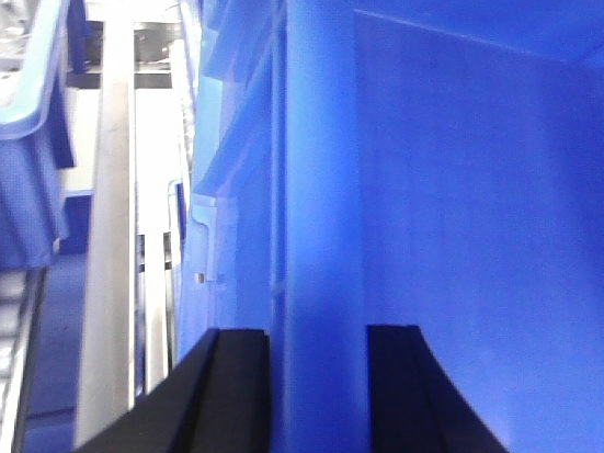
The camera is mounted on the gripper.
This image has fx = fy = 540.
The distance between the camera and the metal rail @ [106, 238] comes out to 48.3 centimeters.
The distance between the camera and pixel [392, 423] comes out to 8.2 centimeters.
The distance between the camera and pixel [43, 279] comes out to 48.8 centimeters.
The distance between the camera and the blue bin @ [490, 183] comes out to 31.9 centimeters.
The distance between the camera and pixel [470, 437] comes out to 7.7 centimeters.
